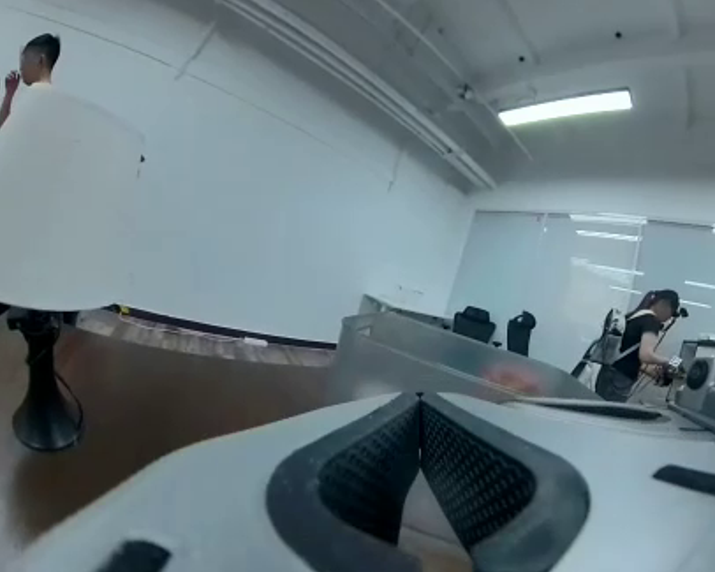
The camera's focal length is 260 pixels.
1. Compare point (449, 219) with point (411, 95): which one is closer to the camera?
Point (411, 95).
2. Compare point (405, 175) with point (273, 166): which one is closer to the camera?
Point (273, 166).
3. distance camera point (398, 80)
2.50 metres.
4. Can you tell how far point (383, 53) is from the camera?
2.29 metres.
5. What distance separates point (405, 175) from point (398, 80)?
1.14 metres.
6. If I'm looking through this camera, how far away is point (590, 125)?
2.10 metres.
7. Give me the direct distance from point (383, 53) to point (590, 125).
2.68 metres.
